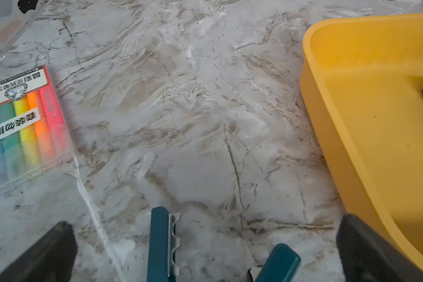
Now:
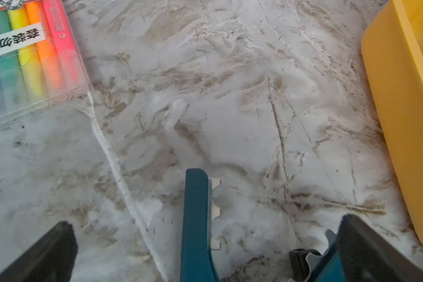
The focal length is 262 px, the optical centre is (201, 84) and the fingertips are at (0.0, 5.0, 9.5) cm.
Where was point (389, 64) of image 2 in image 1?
[311, 98]
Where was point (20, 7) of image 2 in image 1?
[22, 98]
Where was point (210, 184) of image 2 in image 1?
[172, 218]
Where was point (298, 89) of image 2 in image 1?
[250, 130]
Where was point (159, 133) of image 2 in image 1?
[132, 183]
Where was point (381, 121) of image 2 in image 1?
[319, 146]
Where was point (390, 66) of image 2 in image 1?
[312, 99]
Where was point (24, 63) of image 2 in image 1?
[24, 140]
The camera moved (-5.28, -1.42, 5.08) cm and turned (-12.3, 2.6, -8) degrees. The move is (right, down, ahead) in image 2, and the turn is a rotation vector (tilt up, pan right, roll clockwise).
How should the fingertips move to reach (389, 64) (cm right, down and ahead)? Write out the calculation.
In image 1: (311, 98)
Lens distortion: small
Corrected for the turn = (311, 98) rotated by (12.3, -2.6, 8) degrees = (299, 56)
Shift in x = 299 − 389 = -90 px
Pixels from centre = 299 − 201 = 98 px
Depth = (focal length × move right − pixels from centre × move ahead) / shift = (262 × (-5.28) − 98 × 5.08) / (-90) = (-1383.36 − 497.84) / (-90) = -1881.2 / (-90) = 20.9 cm
Right of the camera = (x − centre x) × depth / focal length = (389 − 201) × 20.9 / 262 = 15.0 cm
Down from the camera = (y − centre y) × depth / focal length = (64 − 84) × 20.9 / 262 = -1.6 cm
Offset = (right, down, depth) − fingertips = (15.0, -1.6, 20.9) − (0.0, 5.0, 9.5) = (15.0, -6.6, 11.4) cm
Between the fingers? no
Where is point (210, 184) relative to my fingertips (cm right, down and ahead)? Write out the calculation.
In image 1: (172, 218)
Lens distortion: small
Corrected for the turn = (172, 218) rotated by (12.3, -2.6, 8) degrees = (149, 148)
Shift in x = 149 − 210 = -61 px
Pixels from centre = 149 − 201 = -52 px
Depth = (focal length × move right − pixels from centre × move ahead) / shift = (262 × (-5.28) − (-52) × 5.08) / (-61) = (-1383.36 − (-264.16)) / (-61) = -1119.2 / (-61) = 18.3 cm
Right of the camera ≈ 0.7 cm
Down from the camera ≈ 6.5 cm
Offset = (right, down, depth) − fingertips = (0.7, 6.5, 18.3) − (0.0, 5.0, 9.5) = (0.7, 1.5, 8.8) cm
Between the fingers? no
